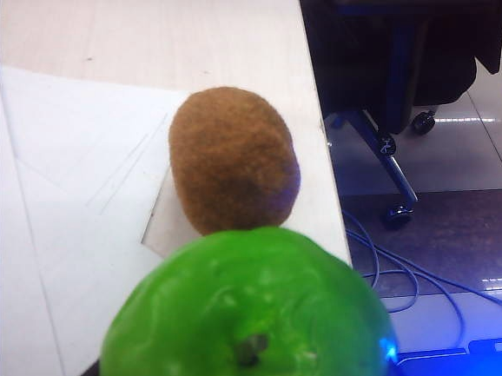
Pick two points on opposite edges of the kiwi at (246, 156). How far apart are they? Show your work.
Real size: about 4.6 cm
Edge pixels: (171, 166), (292, 150)
Apparent size = sqrt((292 - 171)^2 + (166 - 150)^2) = 122 px
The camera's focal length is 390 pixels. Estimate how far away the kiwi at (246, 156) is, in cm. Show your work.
Depth = focal length * real size / apparent size = 390 * 4.6 / 122 = 14.7 cm
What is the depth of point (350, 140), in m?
1.217
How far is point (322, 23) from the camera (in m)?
0.658
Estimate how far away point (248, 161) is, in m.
0.137
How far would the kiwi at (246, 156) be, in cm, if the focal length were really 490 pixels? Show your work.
Depth = focal length * real size / apparent size = 490 * 4.6 / 122 = 18.5 cm
